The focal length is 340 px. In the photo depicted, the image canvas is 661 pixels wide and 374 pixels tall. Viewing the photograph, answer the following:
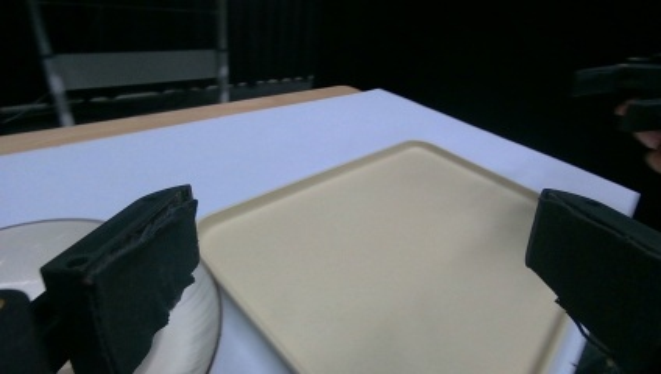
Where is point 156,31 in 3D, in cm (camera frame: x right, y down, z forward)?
(-87.9, -78.9, 171.0)

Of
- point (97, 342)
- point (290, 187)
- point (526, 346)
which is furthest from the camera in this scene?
point (290, 187)

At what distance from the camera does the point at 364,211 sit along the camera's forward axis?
1.169ft

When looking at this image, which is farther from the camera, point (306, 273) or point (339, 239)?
point (339, 239)

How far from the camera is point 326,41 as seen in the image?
60.69 inches

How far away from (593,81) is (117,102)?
2.119m

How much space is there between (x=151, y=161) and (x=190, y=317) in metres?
0.237

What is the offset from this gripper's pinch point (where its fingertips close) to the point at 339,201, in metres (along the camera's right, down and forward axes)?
(0.000, 0.010, 0.252)

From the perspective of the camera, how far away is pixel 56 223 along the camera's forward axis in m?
0.187

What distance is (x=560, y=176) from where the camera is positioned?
1.669 ft

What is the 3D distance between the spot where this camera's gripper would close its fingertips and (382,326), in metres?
0.159

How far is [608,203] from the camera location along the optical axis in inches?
18.03

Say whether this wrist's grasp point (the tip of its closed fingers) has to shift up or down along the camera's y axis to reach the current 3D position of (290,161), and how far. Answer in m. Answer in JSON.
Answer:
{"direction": "up", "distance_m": 0.038}

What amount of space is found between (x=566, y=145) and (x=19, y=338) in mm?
1149

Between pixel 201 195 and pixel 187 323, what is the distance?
6.42 inches

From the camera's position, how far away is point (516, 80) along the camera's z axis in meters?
0.998

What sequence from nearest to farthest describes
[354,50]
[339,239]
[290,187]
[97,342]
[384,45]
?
[97,342]
[339,239]
[290,187]
[384,45]
[354,50]

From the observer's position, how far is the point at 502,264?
12.47 inches

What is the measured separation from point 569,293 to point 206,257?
0.796 ft

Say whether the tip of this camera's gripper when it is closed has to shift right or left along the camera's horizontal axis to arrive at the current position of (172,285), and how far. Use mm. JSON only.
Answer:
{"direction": "left", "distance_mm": 46}

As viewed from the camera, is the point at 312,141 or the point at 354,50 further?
the point at 354,50

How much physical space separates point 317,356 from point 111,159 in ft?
1.024

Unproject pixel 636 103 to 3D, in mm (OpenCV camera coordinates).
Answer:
(238, -64, 259)

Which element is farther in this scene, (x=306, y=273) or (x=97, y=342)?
(x=306, y=273)

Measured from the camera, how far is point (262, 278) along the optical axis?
25.9 cm

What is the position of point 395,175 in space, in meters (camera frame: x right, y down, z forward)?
(0.085, -0.014, 0.434)

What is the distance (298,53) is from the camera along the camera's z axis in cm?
250.1
